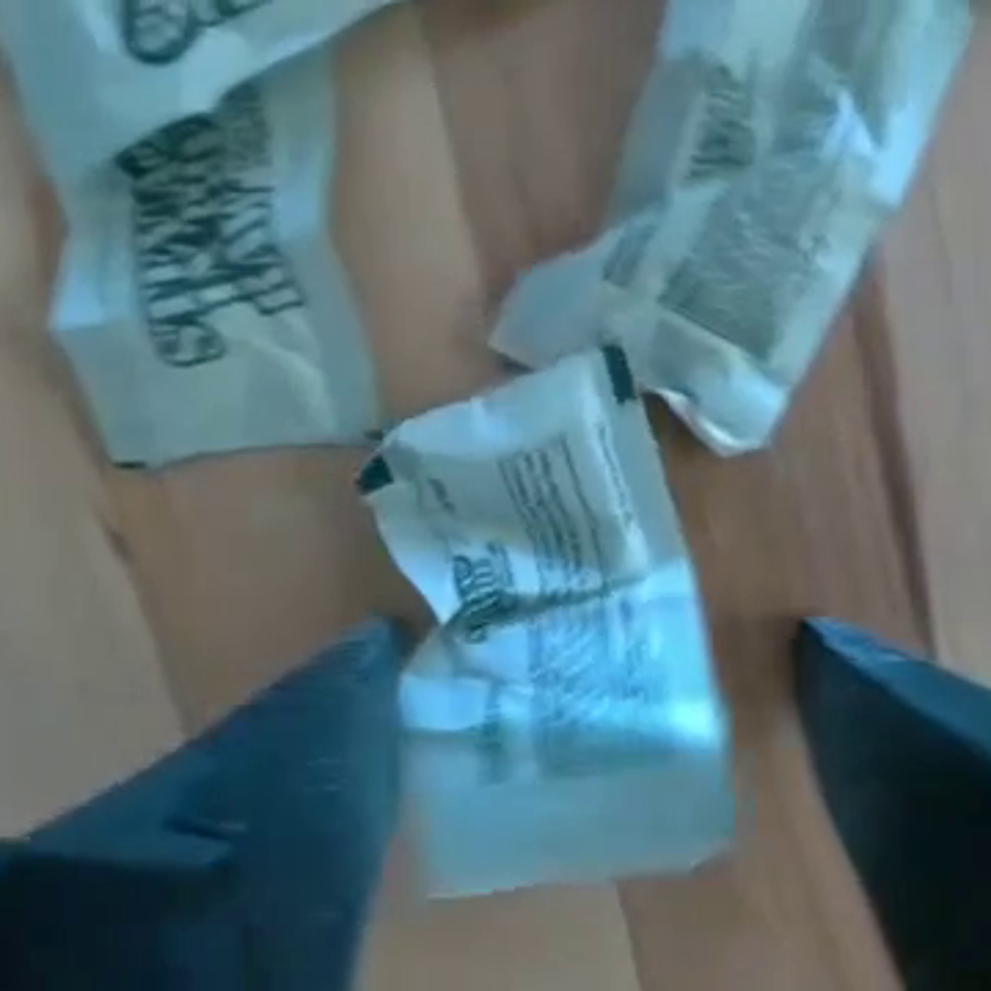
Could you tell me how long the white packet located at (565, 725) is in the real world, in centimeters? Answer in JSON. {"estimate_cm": 5.4}
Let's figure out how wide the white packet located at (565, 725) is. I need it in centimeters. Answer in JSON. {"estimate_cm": 3.1}
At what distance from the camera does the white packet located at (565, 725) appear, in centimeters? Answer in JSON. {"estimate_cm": 9.6}
